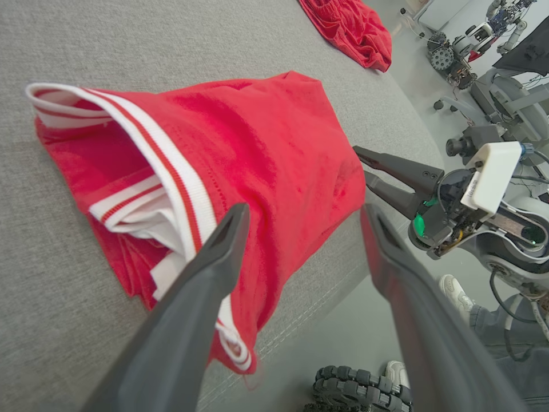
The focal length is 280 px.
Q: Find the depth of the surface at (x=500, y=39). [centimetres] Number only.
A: 215.7
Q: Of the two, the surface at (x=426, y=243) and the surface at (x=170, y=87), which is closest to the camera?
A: surface at (x=170, y=87)
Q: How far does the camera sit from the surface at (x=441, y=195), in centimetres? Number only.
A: 20.6
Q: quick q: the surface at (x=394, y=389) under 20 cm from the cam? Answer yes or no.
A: no
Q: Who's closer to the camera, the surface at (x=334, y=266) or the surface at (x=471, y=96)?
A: surface at (x=334, y=266)
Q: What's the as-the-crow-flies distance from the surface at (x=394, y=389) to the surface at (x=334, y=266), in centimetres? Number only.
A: 29.3
